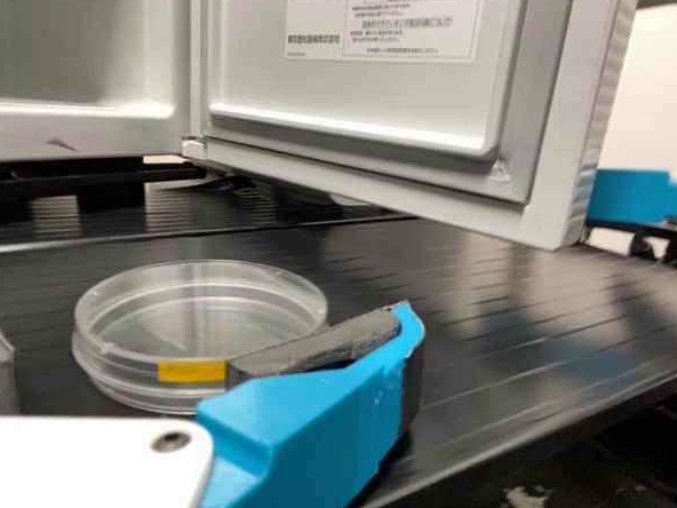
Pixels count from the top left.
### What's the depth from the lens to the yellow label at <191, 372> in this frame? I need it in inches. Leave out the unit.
6.4

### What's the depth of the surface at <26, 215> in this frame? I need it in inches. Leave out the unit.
15.1

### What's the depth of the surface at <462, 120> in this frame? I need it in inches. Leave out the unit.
10.7

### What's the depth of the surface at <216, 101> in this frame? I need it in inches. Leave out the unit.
17.0

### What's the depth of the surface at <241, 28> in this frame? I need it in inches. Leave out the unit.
15.6

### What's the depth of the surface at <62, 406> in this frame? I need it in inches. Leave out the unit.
6.6

